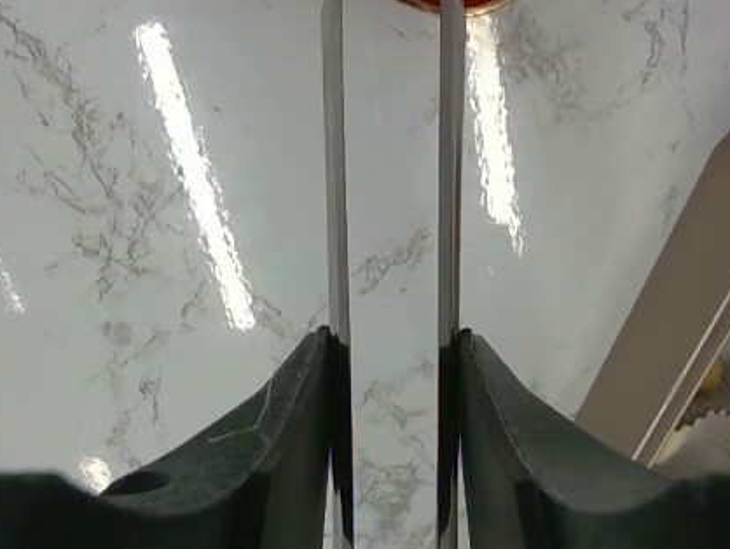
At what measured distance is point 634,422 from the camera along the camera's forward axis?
25.7 centimetres

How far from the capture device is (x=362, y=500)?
34.2 centimetres

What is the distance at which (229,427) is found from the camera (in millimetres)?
96

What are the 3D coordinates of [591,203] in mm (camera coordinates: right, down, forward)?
(88, -27, 260)

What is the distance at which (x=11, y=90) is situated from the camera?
25.0cm

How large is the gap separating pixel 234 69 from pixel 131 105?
0.041 metres

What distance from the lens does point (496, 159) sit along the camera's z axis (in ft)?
0.830

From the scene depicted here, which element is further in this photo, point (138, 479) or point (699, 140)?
point (699, 140)

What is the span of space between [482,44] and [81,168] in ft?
0.514

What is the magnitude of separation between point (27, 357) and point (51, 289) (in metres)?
0.040

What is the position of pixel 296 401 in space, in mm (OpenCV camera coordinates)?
(-10, 19, 104)

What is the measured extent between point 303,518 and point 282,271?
0.630 feet

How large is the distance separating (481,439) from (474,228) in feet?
0.576

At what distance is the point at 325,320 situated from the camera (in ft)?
0.956

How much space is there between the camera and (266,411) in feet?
0.333

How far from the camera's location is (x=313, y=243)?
274 millimetres

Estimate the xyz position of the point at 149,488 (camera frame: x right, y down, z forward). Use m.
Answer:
(-0.022, 0.022, 0.072)

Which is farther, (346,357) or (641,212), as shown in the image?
(641,212)

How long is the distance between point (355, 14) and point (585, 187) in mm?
107

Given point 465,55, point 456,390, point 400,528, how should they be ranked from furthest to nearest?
1. point 400,528
2. point 465,55
3. point 456,390

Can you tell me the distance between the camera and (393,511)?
0.345 m

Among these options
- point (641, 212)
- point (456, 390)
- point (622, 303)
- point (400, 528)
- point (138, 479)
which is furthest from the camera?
point (400, 528)

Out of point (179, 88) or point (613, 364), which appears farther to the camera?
point (613, 364)
